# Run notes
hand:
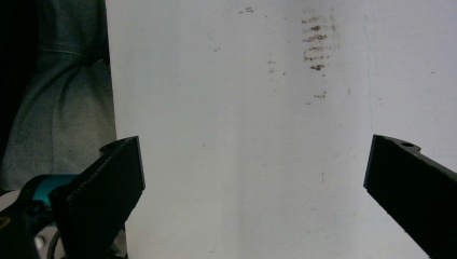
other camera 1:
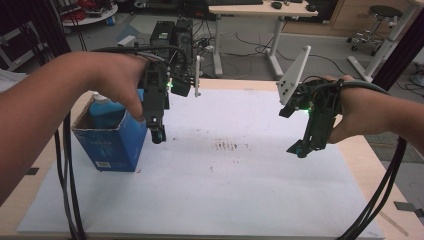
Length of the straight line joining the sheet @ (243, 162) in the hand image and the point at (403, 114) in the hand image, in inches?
Approx. 7.9 inches
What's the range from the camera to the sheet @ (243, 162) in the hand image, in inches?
Approx. 10.7 inches
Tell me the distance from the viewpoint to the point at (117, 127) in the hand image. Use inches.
Approx. 10.5 inches
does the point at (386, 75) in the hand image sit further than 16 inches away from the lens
No
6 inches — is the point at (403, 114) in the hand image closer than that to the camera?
No
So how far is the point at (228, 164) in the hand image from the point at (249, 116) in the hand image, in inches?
Approx. 2.4 inches
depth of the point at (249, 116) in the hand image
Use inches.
Approx. 10.7 inches
